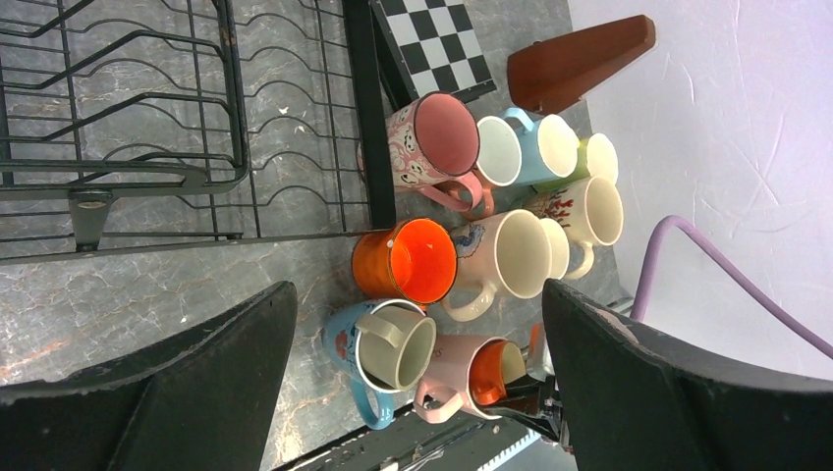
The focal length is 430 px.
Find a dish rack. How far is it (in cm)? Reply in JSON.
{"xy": [189, 117], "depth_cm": 36.9}
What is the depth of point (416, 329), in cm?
38.8
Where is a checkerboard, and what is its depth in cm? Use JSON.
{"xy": [429, 29], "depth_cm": 53.1}
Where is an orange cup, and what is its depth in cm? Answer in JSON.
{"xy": [406, 255], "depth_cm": 48.2}
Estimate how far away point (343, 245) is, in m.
0.471
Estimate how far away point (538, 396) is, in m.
0.343
